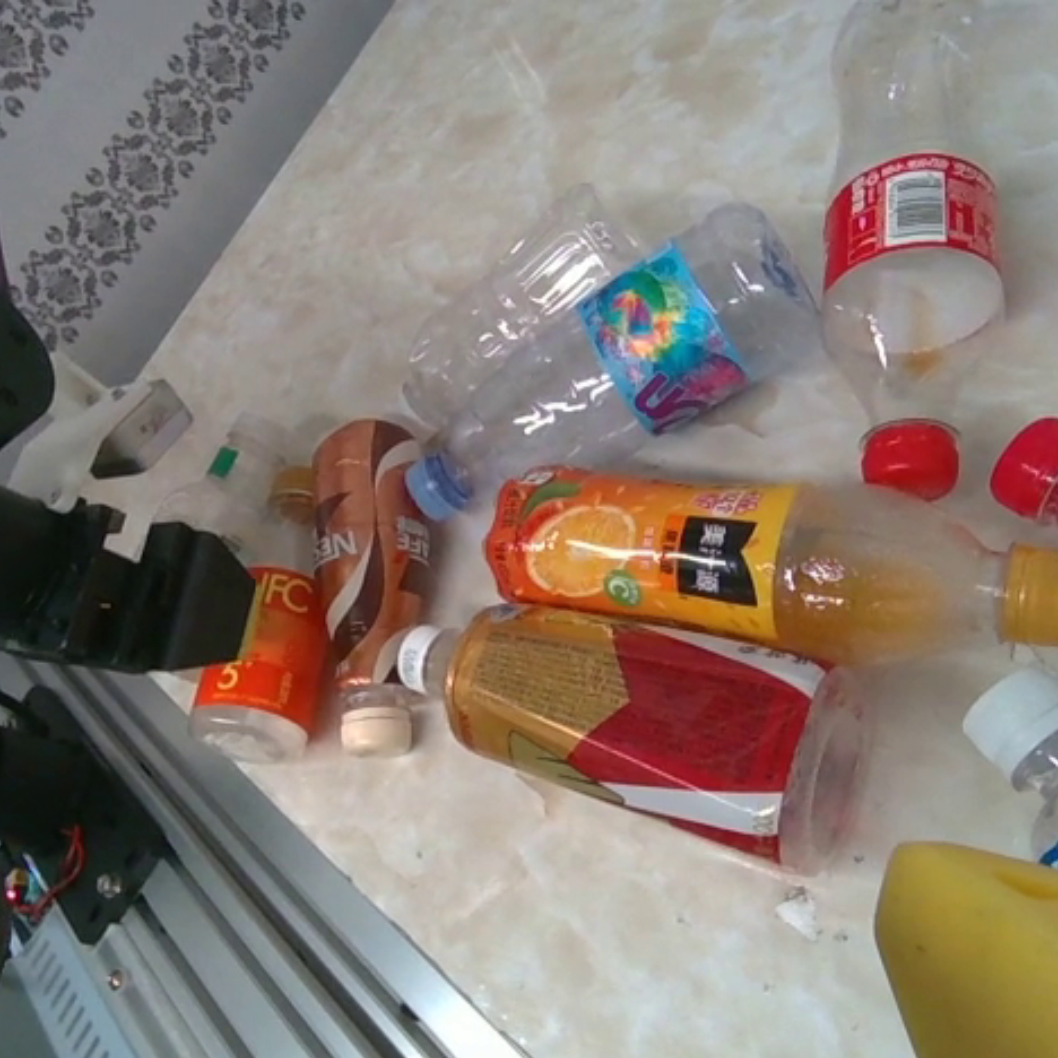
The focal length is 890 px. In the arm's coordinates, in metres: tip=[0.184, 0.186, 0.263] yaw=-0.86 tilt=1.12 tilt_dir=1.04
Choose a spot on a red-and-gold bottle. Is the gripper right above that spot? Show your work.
Red-and-gold bottle: at (640, 724)
Going straight down, the gripper lands at: (895, 1035)
Error right in the image: about -0.043 m
Error up in the image: about 0.088 m
Image right, in the arm's axes = (cos(yaw), sin(yaw)) = (cos(-0.86), sin(-0.86)) = (0.652, -0.758)
Image up, in the arm's axes = (-sin(yaw), cos(yaw)) = (0.758, 0.652)
Move = error right * image right + error up * image up = -0.043 * (0.652, -0.758) + 0.088 * (0.758, 0.652) = (0.039, 0.090) m
Target = tip + move = (0.184, 0.186) + (0.039, 0.090) = (0.223, 0.276) m
Distance to move = sqrt(0.039^2 + 0.090^2) = 0.098 m
Lined up (within 0.02 m)? 0.098 >= 0.02, so no
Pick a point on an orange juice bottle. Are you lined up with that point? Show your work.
Orange juice bottle: at (731, 554)
Going straight down, the gripper lands at: (895, 1035)
Error right in the image: about -0.004 m
Error up in the image: about 0.142 m
Image right, in the arm's axes = (cos(yaw), sin(yaw)) = (cos(-0.86), sin(-0.86)) = (0.652, -0.758)
Image up, in the arm's axes = (-sin(yaw), cos(yaw)) = (0.758, 0.652)
Move = error right * image right + error up * image up = -0.004 * (0.652, -0.758) + 0.142 * (0.758, 0.652) = (0.105, 0.096) m
Target = tip + move = (0.184, 0.186) + (0.105, 0.096) = (0.289, 0.282) m
Distance to move = sqrt(0.105^2 + 0.096^2) = 0.142 m
Lined up (within 0.02 m)? 0.142 >= 0.02, so no
